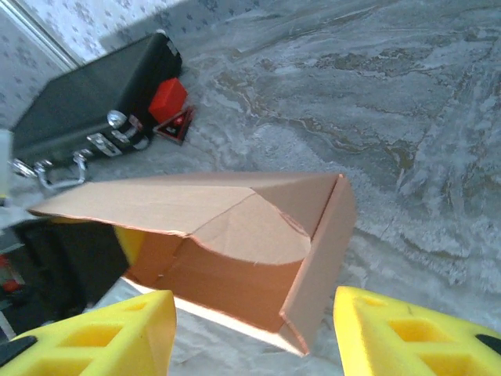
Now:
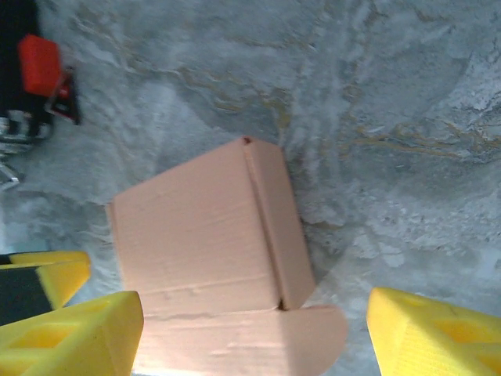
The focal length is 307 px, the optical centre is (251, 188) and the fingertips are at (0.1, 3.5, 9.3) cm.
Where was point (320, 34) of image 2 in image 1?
[448, 111]
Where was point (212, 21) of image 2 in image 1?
[345, 94]
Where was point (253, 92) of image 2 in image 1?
[376, 141]
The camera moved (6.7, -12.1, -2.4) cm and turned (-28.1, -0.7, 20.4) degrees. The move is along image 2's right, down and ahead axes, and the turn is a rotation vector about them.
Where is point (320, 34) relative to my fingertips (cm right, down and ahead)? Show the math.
Match in image 1: (448, 111)
Lens distortion: small
With the camera's turn undone = (448, 111) rotated by (28.1, 0.7, -20.4) degrees = (444, -195)
Shift in y = -195 - 34 = -229 px
Pixels from centre = -195 - 188 = -383 px
Depth = (focal length * move down - pixels from centre * move ahead) / shift = (307 * (-12.1) - (-383) * (-2.4)) / (-229) = (-3714.7 - 919.2) / (-229) = -4633.9 / (-229) = 20.2 cm
Right of the camera: about 4.6 cm
Down from the camera: about -10.3 cm
Offset = (right, down, depth) - fingertips = (4.6, -10.3, 20.2) - (0.1, 3.5, 9.3) = (4.5, -13.8, 10.9) cm
Between the fingers? no
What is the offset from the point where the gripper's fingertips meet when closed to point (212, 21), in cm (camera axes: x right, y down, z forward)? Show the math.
Match in image 1: (345, 94)
Lens distortion: small
With the camera's turn undone = (345, 94) rotated by (28.1, 0.7, -20.4) degrees = (299, -163)
Shift in y = -163 - 21 = -184 px
Pixels from centre = -163 - 188 = -351 px
Depth = (focal length * move down - pixels from centre * move ahead) / shift = (307 * (-12.1) - (-351) * (-2.4)) / (-184) = (-3714.7 - 842.4) / (-184) = -4557.1 / (-184) = 24.8 cm
Right of the camera: about -3.2 cm
Down from the camera: about -13.7 cm
Offset = (right, down, depth) - fingertips = (-3.2, -13.7, 24.8) - (0.1, 3.5, 9.3) = (-3.3, -17.2, 15.5) cm
Between the fingers? no
